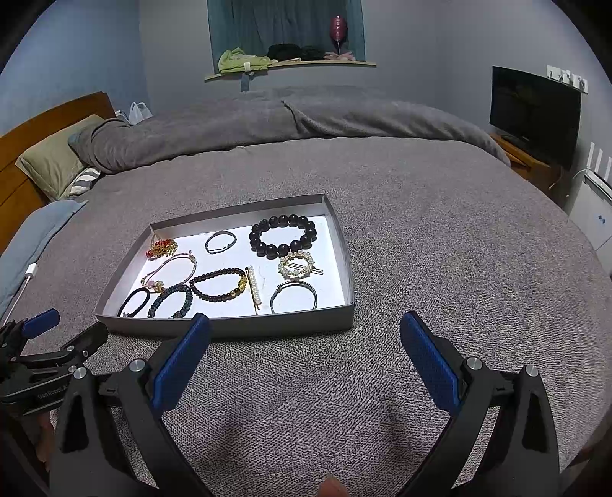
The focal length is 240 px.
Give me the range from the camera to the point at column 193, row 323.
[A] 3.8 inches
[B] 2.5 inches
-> [A]
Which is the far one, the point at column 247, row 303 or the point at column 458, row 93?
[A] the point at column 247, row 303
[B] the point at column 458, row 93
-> [B]
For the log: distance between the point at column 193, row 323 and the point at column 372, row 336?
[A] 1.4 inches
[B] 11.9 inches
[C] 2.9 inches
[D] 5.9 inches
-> [D]
